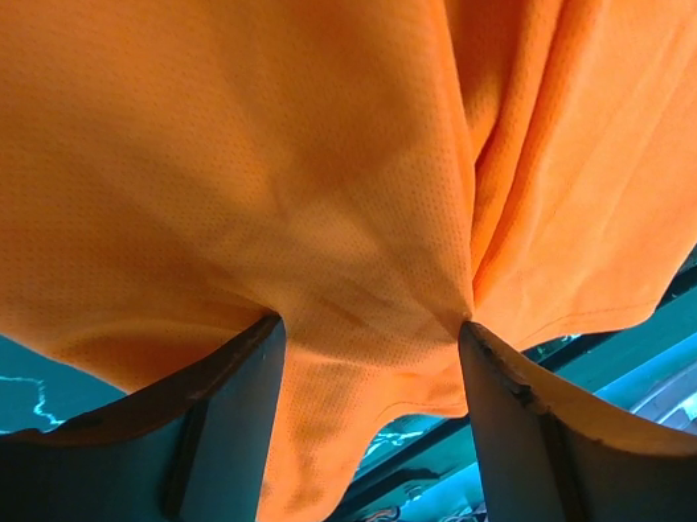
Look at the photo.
<question>Looking at this photo, what's the depth of the orange cloth at 323,179, in mm? Number only.</question>
<answer>109</answer>
<question>Looking at this photo, what's the depth of the surface at 499,463, in mm? Number only.</question>
<answer>101</answer>
<question>Looking at this photo, what's the depth of the surface at 369,128, in mm? Number only.</question>
<answer>100</answer>
<question>Looking at this photo, what's the depth of the surface at 192,98, in mm? Number only.</question>
<answer>88</answer>
<question>Looking at this photo, what's the depth of the surface at 691,82, in mm? Number only.</question>
<answer>134</answer>
<question>Looking at this photo, what's the depth of the surface at 105,48, in mm? Number only.</question>
<answer>77</answer>
<question>Find the real distance, not the image one, between the orange cloth at 323,179 and the surface at 499,463. Report lengths in mm. Number only.</question>
<answer>68</answer>
<question>If I'm looking through this camera, how far away is the surface at 611,483, in mm? Number only.</question>
<answer>52</answer>
